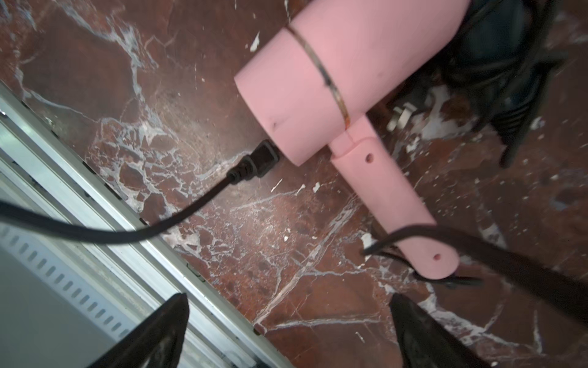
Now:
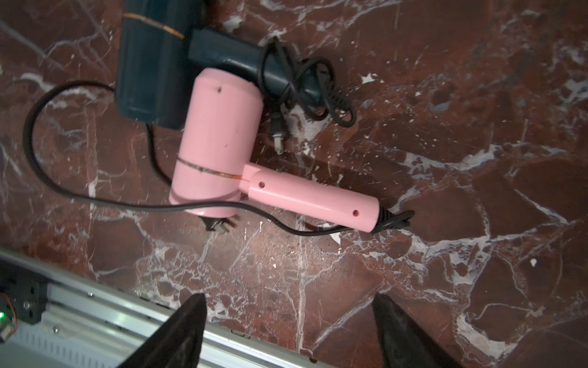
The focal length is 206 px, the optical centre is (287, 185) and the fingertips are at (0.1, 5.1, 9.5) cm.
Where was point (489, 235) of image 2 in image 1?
[485, 329]
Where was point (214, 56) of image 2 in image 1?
out of view
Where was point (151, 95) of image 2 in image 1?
out of view
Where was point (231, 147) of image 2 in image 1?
[381, 82]
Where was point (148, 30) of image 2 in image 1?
out of view
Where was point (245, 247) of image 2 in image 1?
[266, 199]
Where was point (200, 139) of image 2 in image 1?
[359, 31]
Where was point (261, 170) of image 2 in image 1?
[376, 138]
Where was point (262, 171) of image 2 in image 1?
[376, 142]
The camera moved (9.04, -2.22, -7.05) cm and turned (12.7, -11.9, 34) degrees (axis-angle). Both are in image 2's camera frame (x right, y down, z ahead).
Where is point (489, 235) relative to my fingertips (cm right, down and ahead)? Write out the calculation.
In image 1: (485, 329)
Lens distortion: small
With the camera's turn undone = (485, 329) rotated by (-12.7, 11.9, -34) degrees = (734, 236)
Shift in x = 734 - 489 = 245 px
Pixels from centre = 734 - 287 = 447 px
Depth = (focal length * move right - pixels from centre * move ahead) / shift = (206 * 9.04 - 447 * (-7.05)) / 245 = (1862.24 - (-3151.35)) / 245 = 5013.59 / 245 = 20.5 cm
Right of the camera ≈ 20.1 cm
Down from the camera ≈ 4.6 cm
From the fingertips = (right, down, depth) - fingertips = (20.1, 4.6, 20.5) - (0.1, 5.1, 9.5) = (20.0, -0.5, 11.0) cm
If I closed now, would that point be between the fingertips? no
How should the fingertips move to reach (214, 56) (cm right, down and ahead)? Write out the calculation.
In image 1: out of view, so can't triangulate
Estimated depth ≈ 19.0 cm
Right of the camera ≈ -6.7 cm
Down from the camera ≈ -11.1 cm
From the fingertips = (right, down, depth) - fingertips = (-6.7, -11.1, 19.0) - (0.1, 5.1, 9.5) = (-6.8, -16.2, 9.5) cm
If I closed now, would that point be between the fingertips? no
